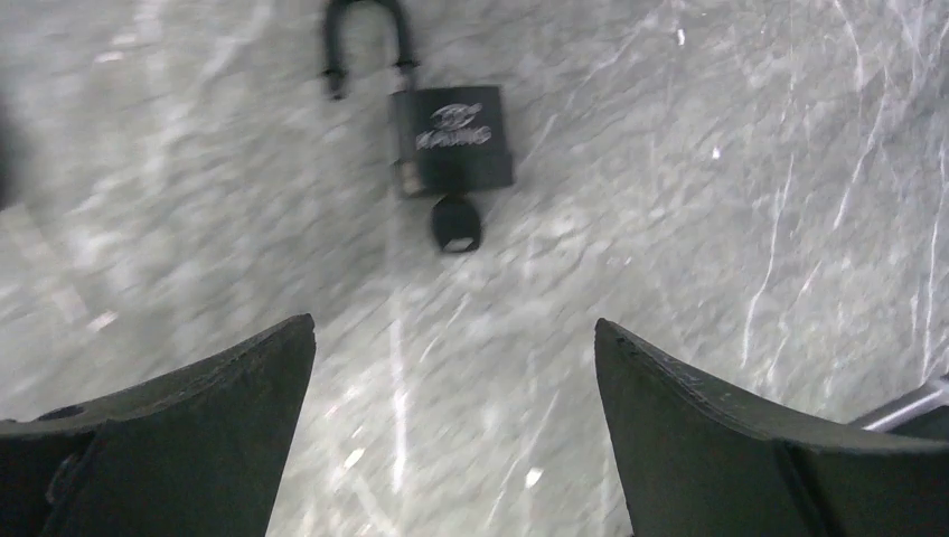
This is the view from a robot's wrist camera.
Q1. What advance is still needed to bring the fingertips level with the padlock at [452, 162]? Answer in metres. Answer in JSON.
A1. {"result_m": 0.097}

